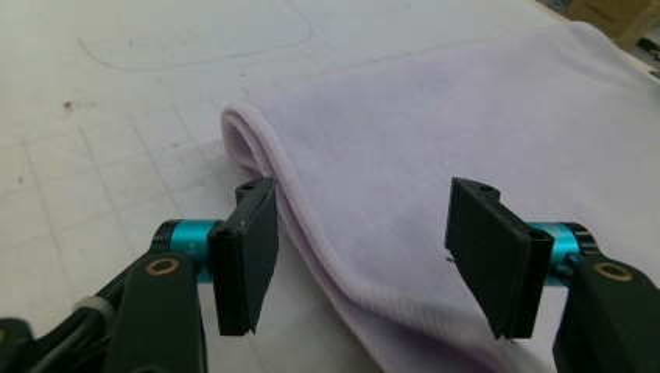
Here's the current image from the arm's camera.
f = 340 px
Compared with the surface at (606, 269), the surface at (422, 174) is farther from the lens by 101 mm.
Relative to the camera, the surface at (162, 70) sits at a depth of 183 mm.
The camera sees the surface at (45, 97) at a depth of 153 mm.
